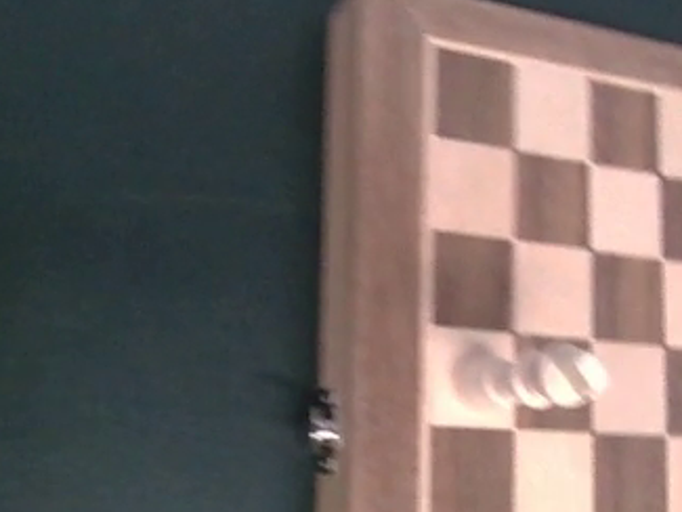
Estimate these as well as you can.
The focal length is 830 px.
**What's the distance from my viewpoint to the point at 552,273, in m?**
~0.275 m

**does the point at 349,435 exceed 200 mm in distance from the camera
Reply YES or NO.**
YES

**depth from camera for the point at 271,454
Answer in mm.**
~250 mm

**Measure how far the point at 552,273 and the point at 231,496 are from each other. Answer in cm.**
~12.6 cm

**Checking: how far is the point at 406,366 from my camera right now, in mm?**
~248 mm

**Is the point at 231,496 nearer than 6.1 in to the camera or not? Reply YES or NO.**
NO

